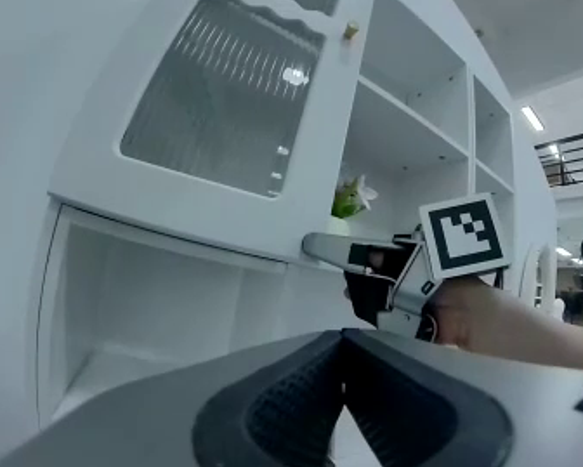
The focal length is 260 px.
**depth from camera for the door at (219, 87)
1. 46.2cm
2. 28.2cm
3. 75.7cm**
2.

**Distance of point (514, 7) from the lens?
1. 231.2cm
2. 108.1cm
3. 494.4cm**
1.

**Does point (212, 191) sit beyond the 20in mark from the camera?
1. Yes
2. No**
2.

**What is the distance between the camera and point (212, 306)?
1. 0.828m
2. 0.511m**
2.

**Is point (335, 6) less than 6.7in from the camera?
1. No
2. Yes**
1.

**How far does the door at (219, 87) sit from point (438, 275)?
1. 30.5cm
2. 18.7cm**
1.

